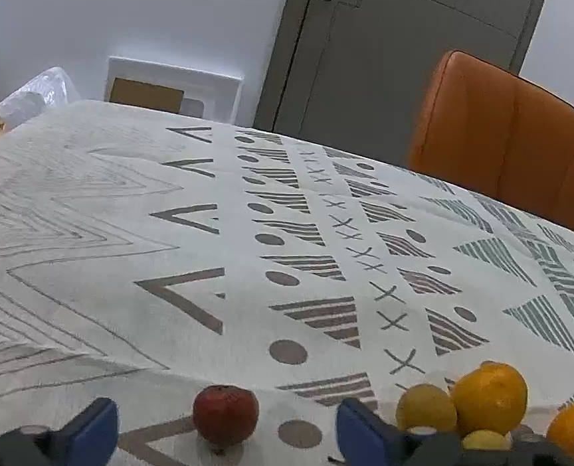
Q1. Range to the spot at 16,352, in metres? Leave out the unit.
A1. 0.171

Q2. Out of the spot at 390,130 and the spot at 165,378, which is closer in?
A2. spot at 165,378

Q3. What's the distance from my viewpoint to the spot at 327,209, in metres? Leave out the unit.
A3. 0.377

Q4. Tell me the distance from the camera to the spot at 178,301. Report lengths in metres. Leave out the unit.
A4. 0.227

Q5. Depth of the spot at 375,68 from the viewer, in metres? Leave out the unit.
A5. 1.646

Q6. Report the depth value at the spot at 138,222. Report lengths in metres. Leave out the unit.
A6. 0.283

